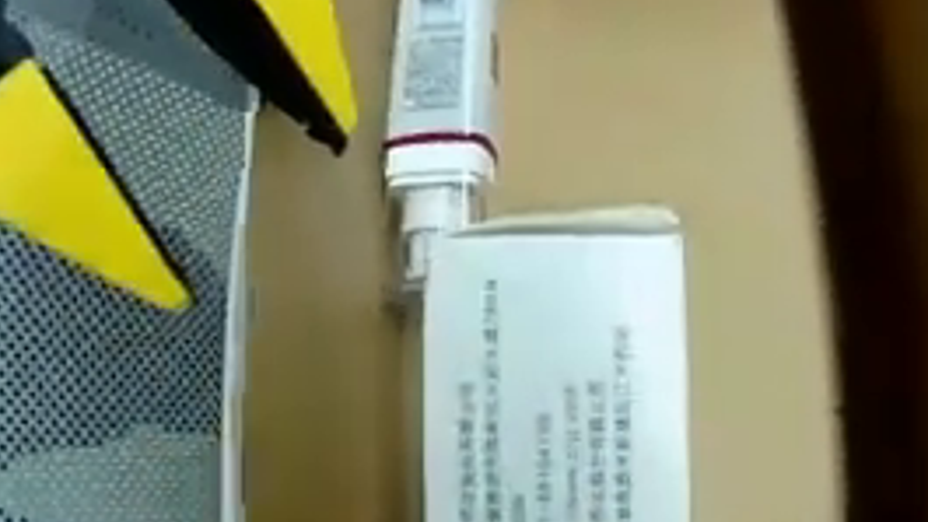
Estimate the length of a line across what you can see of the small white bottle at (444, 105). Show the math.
Real size ~ 2.9 cm
Opposite edges: (390, 105), (495, 105)
Size in the image = 495 - 390 = 105 px
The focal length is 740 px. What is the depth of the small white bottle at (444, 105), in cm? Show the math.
Depth = focal length * real size / size in the image = 740 * 2.9 / 105 = 20.4 cm
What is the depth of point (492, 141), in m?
0.20
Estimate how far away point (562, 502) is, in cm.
7.6
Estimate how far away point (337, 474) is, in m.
0.16
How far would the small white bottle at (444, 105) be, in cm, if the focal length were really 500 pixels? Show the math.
Depth = focal length * real size / size in the image = 500 * 2.9 / 105 = 13.8 cm
